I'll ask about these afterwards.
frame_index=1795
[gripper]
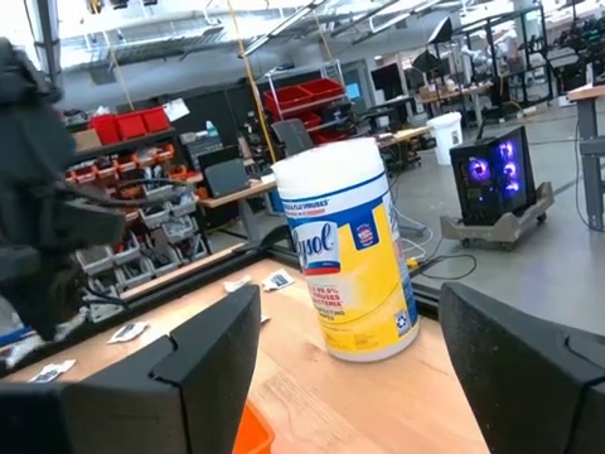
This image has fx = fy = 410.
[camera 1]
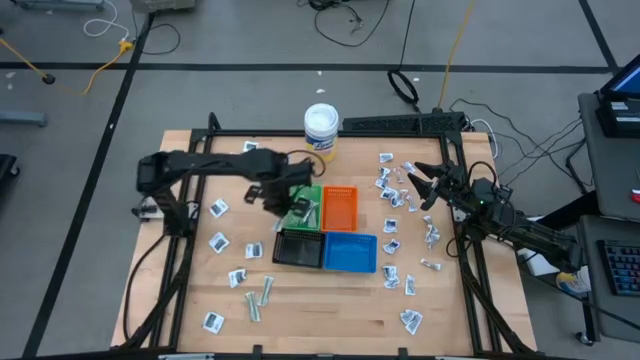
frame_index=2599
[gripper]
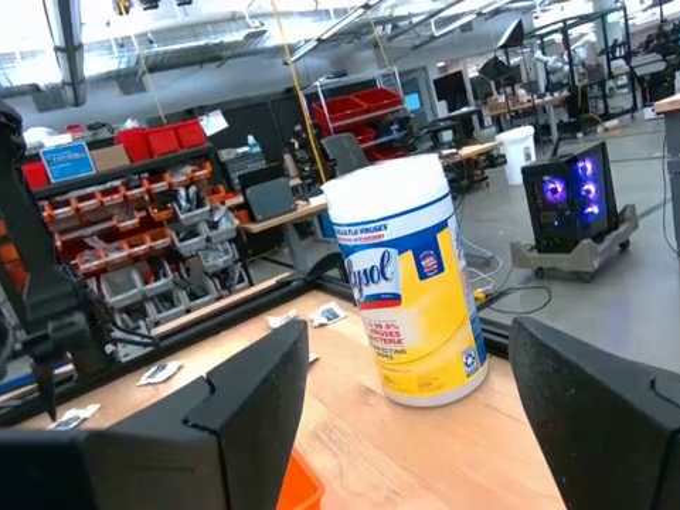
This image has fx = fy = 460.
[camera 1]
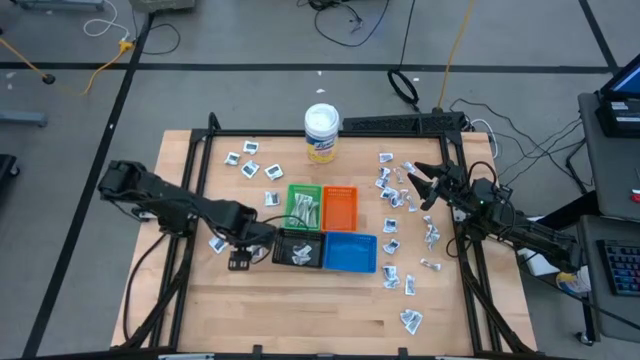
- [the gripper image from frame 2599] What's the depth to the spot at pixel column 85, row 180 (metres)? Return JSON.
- {"estimate_m": 2.37}
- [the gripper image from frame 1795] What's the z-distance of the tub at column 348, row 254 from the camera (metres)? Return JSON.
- {"estimate_m": 0.38}
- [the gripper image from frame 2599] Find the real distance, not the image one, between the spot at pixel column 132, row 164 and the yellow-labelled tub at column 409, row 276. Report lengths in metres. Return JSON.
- {"estimate_m": 2.43}
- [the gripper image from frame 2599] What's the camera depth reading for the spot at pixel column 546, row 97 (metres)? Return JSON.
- {"estimate_m": 4.56}
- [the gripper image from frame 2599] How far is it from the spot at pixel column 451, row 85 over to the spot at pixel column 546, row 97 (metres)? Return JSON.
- {"estimate_m": 0.97}
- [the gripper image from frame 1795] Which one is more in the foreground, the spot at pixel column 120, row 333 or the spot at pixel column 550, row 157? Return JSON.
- {"estimate": "spot at pixel column 120, row 333"}
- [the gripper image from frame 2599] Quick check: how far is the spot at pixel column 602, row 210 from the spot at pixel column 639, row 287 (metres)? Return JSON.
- {"estimate_m": 0.52}
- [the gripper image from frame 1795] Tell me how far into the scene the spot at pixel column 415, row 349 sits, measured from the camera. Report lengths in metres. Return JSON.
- {"estimate_m": 0.42}
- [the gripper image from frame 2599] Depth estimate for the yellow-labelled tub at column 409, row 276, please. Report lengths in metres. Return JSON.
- {"estimate_m": 0.36}
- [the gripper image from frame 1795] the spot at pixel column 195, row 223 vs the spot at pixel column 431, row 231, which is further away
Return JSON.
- {"estimate": "spot at pixel column 431, row 231"}
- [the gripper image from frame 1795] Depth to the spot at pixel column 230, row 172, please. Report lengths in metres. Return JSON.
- {"estimate_m": 2.31}
